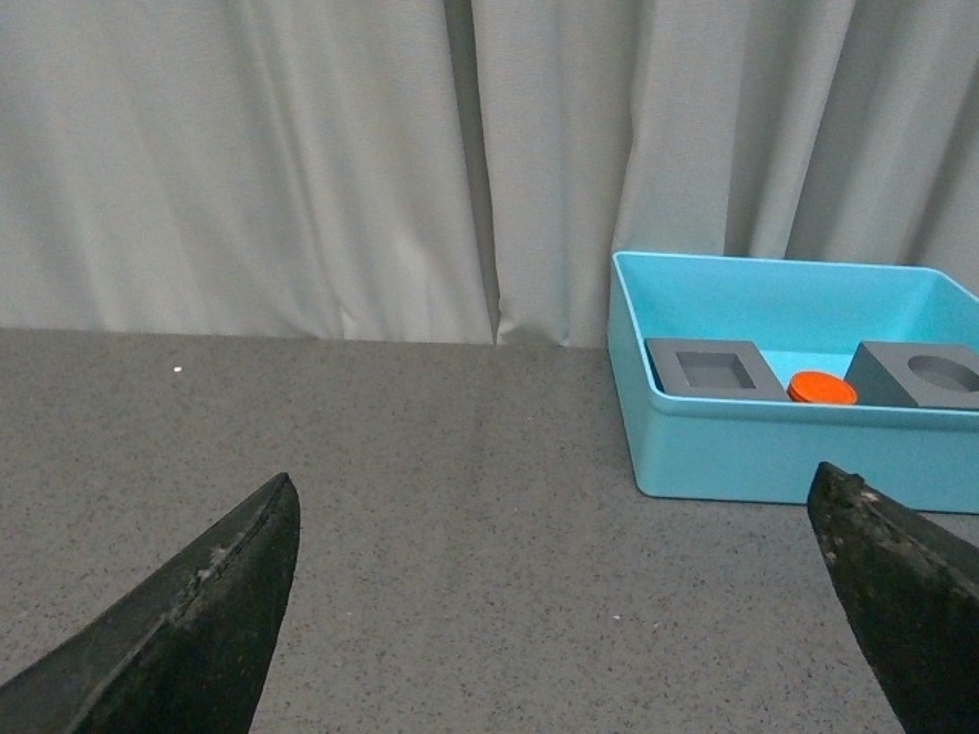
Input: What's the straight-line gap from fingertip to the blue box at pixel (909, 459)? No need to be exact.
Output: ~44 centimeters
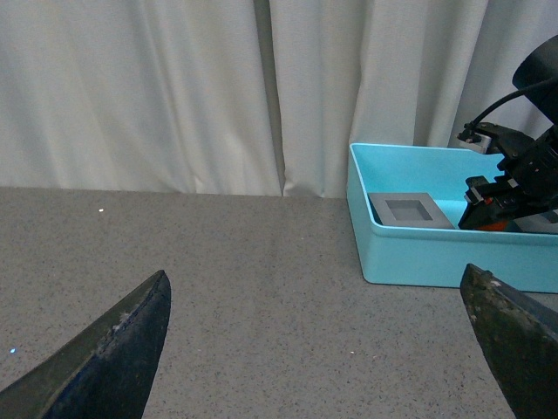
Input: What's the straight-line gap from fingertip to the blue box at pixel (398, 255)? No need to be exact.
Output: ~36 centimeters
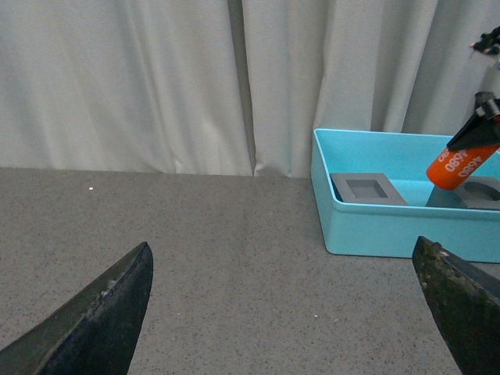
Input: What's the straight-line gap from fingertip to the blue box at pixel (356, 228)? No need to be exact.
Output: ~36 centimeters
